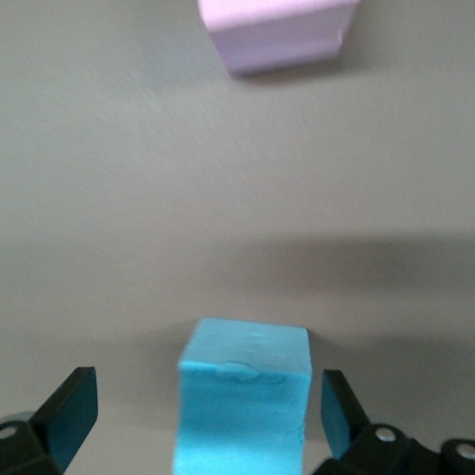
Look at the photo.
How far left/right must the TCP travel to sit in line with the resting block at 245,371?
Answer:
right by 14 millimeters
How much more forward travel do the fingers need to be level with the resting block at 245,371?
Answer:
approx. 7 millimeters
